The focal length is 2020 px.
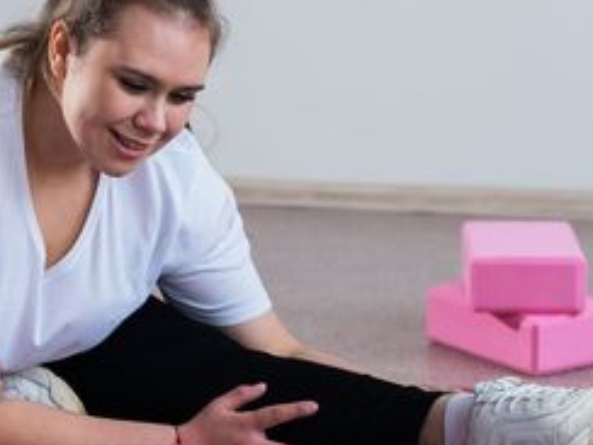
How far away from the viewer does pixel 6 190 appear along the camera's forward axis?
6.73 ft

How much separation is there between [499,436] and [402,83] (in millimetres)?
1775

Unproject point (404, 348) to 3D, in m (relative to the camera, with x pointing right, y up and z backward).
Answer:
(0.15, -0.18, -2.86)

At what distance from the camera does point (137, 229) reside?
7.18 feet

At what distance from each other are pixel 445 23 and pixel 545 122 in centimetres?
26

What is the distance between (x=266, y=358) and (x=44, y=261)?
29cm

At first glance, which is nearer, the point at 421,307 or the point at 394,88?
the point at 421,307

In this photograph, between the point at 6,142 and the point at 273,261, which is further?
the point at 273,261

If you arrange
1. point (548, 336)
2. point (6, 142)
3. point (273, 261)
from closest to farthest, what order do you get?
point (6, 142), point (548, 336), point (273, 261)

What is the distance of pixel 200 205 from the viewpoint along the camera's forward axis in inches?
88.1

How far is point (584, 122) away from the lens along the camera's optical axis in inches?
146

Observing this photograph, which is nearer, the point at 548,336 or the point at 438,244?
the point at 548,336

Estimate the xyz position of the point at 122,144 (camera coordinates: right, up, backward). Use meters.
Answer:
(-0.17, 0.08, -1.96)

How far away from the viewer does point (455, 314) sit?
2821mm

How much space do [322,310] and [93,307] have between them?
3.09ft

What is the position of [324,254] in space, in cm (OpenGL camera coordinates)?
(5, -5, -347)

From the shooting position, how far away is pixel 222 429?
2.13 meters

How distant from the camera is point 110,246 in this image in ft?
7.11

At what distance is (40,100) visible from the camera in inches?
82.0

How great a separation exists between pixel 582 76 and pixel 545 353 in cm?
109

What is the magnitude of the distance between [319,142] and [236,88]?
0.61 ft

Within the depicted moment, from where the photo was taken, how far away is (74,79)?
197 cm

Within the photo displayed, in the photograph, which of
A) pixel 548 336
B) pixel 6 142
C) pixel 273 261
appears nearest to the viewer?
pixel 6 142
